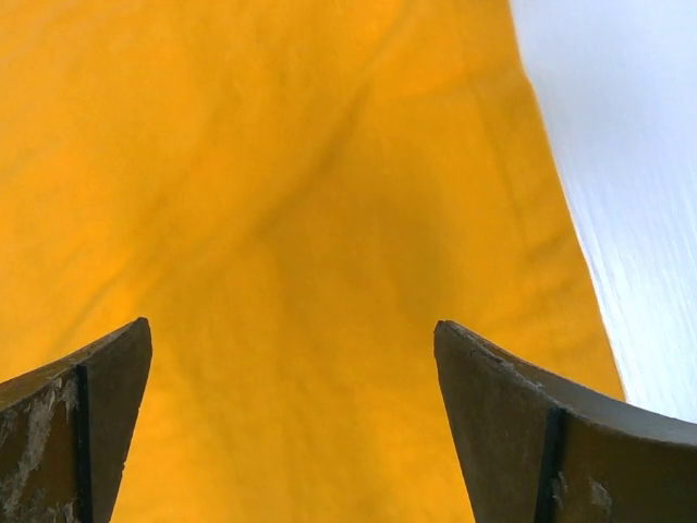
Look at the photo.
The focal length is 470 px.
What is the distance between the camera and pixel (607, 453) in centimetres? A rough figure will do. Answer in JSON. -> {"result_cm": 7}
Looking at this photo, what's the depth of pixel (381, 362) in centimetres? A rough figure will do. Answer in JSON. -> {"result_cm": 23}
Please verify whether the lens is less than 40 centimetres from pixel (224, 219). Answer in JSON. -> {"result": true}
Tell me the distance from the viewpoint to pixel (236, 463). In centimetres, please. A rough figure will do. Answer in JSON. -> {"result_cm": 24}
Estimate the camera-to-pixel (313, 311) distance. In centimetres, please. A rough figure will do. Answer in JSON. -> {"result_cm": 23}
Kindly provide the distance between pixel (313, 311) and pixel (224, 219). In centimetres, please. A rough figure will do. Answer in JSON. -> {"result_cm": 7}
